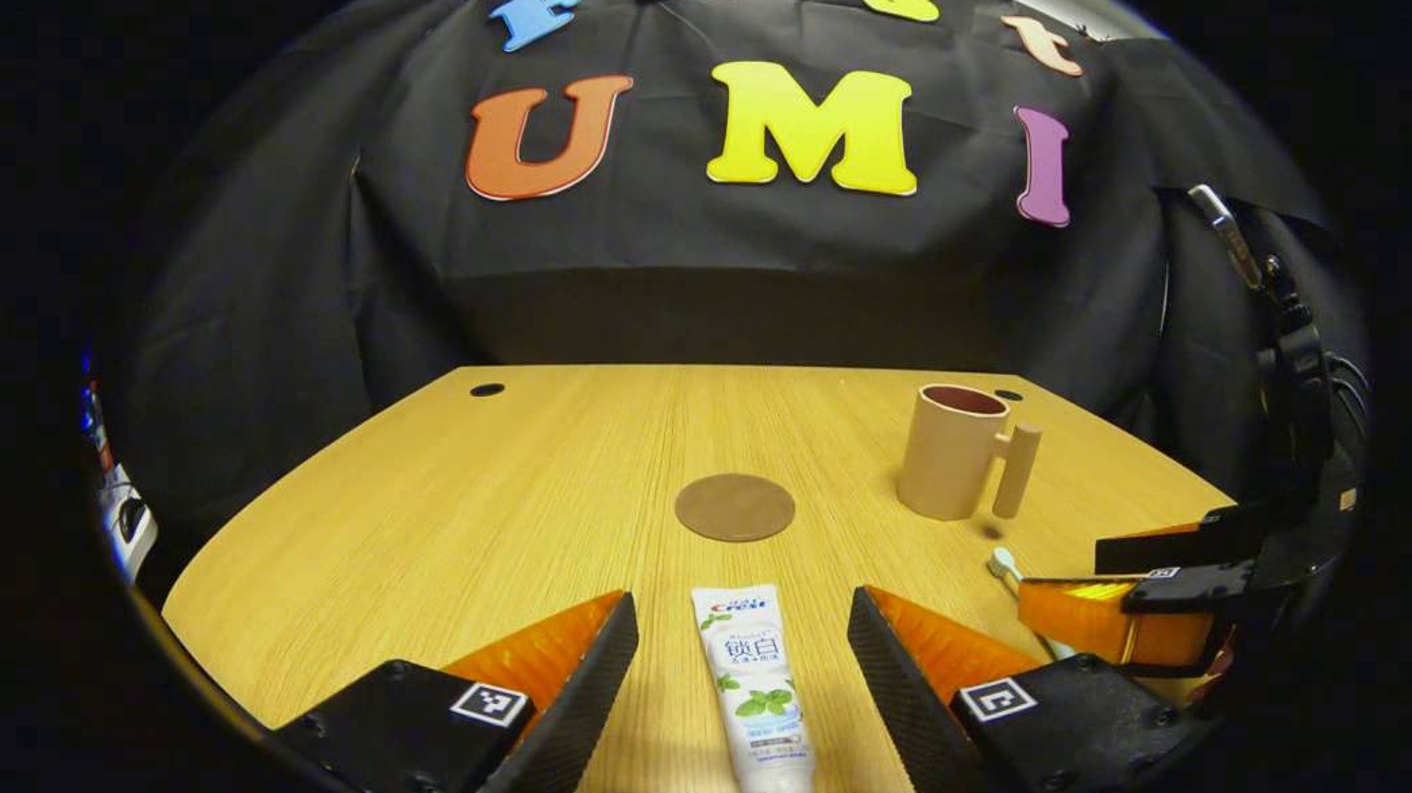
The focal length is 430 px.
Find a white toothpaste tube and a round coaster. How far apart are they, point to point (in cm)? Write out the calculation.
White toothpaste tube: at (741, 625), depth ≈ 18.9 cm
Round coaster: at (735, 506), depth ≈ 31.0 cm
Difference across the image ≈ 4.3 cm
Depth difference = 31.0 − 18.9 = 12.1 cm
Total distance = √(difference across the image² + depth difference²) = √(4.3² + 12.1²) = 12.8 cm
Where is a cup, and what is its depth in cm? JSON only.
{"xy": [957, 438], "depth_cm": 27.0}
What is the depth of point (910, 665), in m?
0.089
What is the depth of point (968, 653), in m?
0.091
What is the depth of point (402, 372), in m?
0.599
